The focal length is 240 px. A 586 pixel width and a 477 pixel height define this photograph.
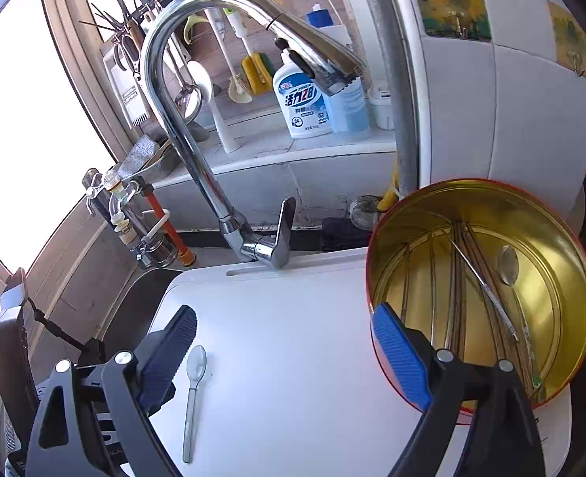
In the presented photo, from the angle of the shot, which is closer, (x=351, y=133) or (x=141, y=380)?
(x=141, y=380)

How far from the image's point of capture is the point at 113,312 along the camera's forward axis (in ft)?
1.56

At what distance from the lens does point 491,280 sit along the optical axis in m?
0.22

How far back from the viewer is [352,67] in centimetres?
15.6

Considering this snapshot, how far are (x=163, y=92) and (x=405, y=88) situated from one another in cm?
27.5

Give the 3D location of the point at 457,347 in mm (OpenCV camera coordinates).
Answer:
(170, 111, 188)

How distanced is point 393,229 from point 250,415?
0.27 metres

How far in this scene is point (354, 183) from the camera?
37.9 centimetres

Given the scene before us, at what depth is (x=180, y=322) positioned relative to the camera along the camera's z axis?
0.292ft

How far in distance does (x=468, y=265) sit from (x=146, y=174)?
645 mm

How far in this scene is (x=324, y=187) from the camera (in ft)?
1.32

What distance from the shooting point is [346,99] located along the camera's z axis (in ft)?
0.97

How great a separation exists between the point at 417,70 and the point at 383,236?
0.616 feet

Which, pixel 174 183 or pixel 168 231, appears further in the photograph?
pixel 174 183

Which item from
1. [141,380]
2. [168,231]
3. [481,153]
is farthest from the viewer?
[168,231]

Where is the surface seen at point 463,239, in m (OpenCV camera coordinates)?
(0.235, 0.001, 0.275)

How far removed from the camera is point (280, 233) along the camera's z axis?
33.2 centimetres

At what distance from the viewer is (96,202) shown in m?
0.41

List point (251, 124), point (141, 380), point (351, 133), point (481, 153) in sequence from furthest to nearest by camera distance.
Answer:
1. point (251, 124)
2. point (351, 133)
3. point (481, 153)
4. point (141, 380)

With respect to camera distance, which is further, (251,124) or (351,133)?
(251,124)

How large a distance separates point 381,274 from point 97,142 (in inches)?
30.44

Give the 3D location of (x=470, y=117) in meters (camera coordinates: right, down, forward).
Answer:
(0.198, -0.133, 0.190)

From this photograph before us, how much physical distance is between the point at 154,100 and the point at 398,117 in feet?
0.94
